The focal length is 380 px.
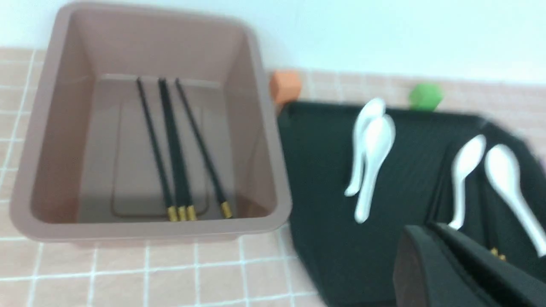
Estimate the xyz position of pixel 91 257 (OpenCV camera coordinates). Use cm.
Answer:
(-17.3, 9.4, 36.6)

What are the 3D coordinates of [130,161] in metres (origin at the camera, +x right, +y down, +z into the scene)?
(-0.163, 0.004, 0.436)

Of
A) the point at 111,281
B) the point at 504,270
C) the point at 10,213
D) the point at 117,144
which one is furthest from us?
the point at 117,144

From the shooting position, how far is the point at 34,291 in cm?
33.5

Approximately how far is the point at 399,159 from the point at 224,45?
282 millimetres

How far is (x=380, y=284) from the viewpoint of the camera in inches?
16.45

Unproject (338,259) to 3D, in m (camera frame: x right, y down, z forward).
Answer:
(0.070, 0.112, 0.426)

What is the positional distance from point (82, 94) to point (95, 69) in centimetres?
6.0

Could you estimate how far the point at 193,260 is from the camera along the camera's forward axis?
39.1 cm

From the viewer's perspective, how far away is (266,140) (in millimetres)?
391

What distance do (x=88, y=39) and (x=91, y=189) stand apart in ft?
0.589

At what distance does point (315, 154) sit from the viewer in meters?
0.503

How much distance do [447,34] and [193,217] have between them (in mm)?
465

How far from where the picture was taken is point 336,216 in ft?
1.512

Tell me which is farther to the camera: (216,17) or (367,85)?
(367,85)

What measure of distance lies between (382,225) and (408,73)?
308mm

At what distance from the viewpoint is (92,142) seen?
436 mm

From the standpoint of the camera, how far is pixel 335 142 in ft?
1.721

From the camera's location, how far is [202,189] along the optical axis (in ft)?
1.450

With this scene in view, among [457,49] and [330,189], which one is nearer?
[330,189]

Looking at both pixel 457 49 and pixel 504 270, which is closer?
pixel 504 270

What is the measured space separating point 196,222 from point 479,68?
58.5cm

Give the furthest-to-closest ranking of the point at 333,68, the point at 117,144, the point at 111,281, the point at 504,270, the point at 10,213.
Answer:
the point at 333,68
the point at 117,144
the point at 111,281
the point at 10,213
the point at 504,270
